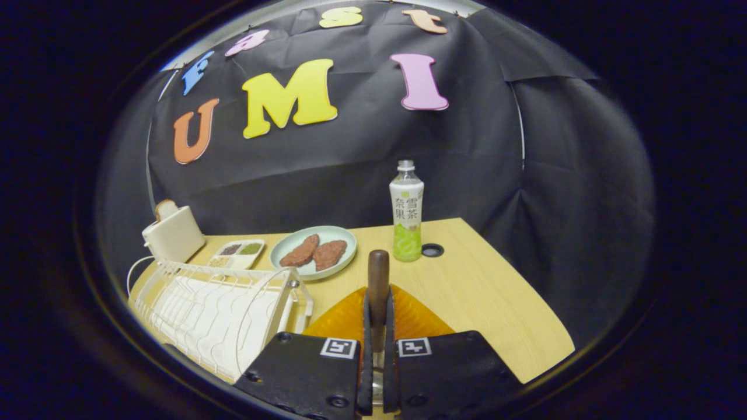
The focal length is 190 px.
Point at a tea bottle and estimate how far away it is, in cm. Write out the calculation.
Location: (407, 213)
Edges: (393, 210), (421, 210)
Apparent size = 421 - 393 = 28 px
Real size: about 4.8 cm
Depth = focal length * real size / apparent size = 190 * 4.8 / 28 = 32.6 cm
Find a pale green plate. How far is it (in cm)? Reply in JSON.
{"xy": [292, 244], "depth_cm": 43.6}
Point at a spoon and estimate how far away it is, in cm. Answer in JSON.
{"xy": [378, 278], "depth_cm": 11.9}
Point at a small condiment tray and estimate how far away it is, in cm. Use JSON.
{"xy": [236, 254], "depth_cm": 38.6}
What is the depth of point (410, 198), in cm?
29.6
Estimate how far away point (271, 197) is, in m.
0.571
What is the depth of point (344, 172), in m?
0.566
